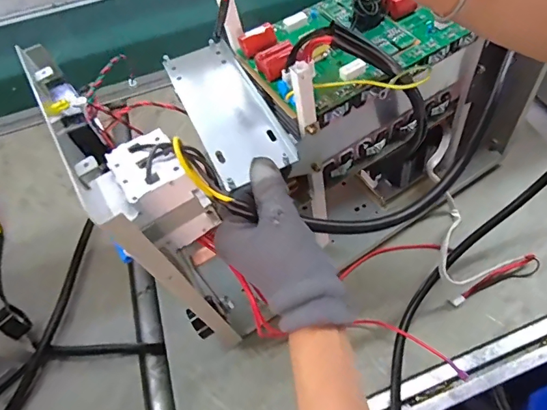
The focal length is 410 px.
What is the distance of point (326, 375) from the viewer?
29.4 cm

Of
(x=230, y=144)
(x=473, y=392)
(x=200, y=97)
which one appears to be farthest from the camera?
(x=473, y=392)

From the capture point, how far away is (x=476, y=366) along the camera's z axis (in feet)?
1.48

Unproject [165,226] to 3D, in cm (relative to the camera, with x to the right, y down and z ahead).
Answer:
(-8.0, 1.5, 32.7)

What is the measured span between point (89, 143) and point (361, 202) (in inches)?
13.46

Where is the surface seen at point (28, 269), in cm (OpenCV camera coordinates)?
(-32.1, 8.4, 60.2)

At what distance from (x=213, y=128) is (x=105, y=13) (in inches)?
29.84

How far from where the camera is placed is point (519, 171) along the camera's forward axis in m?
0.58

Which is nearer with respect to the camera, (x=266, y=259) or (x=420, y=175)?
(x=266, y=259)

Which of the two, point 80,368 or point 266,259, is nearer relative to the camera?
point 266,259

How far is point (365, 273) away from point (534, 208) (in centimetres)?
24.4

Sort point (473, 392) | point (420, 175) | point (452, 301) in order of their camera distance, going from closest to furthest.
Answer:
point (473, 392) < point (452, 301) < point (420, 175)

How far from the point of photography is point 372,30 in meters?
0.37

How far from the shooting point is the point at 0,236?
0.64m

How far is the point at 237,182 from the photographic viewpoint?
1.090ft

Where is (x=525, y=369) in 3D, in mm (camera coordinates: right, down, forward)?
(281, 183, 436)

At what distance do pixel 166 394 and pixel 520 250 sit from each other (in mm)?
466

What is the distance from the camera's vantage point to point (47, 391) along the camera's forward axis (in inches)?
20.20

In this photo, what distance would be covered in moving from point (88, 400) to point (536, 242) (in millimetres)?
568

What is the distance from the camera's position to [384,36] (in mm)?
364

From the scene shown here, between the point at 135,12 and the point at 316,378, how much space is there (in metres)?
0.93

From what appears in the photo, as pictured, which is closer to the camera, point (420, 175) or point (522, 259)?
point (522, 259)

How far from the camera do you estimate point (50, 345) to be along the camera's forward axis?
1.736ft
